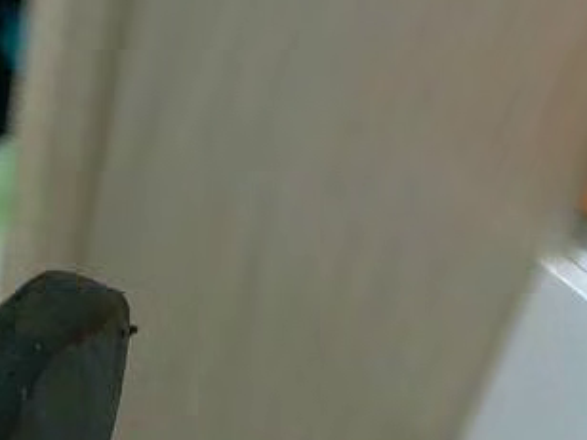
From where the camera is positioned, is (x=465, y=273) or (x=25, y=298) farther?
(x=465, y=273)

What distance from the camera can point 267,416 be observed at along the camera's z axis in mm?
343

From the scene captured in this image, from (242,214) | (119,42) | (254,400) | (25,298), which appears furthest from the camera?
(254,400)

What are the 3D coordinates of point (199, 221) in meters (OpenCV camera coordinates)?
(-0.032, 0.001, 0.270)

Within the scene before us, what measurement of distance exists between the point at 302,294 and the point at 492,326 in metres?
0.130

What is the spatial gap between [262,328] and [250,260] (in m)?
0.036

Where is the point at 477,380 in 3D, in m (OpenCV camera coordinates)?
(0.100, 0.087, 0.413)

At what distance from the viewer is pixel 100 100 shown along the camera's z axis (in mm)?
234

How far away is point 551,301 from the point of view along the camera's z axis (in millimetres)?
401

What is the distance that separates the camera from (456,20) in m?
0.284

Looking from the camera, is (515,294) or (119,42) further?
(515,294)

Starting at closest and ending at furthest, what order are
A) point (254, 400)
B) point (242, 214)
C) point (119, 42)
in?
point (119, 42), point (242, 214), point (254, 400)

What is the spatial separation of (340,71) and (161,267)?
9.2cm

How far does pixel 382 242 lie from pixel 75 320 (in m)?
0.249

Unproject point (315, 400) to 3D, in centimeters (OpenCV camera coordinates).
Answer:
(1.0, 8.5, 35.5)

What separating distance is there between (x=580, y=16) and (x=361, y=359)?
0.576 feet

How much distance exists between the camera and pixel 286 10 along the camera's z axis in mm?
246

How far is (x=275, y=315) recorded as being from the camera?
1.024 feet

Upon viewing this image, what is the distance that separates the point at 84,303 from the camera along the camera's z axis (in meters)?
0.087

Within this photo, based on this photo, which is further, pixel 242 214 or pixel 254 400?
pixel 254 400

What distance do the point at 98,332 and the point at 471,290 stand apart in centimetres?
30.5

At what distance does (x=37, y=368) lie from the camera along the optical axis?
70mm

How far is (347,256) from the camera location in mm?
317
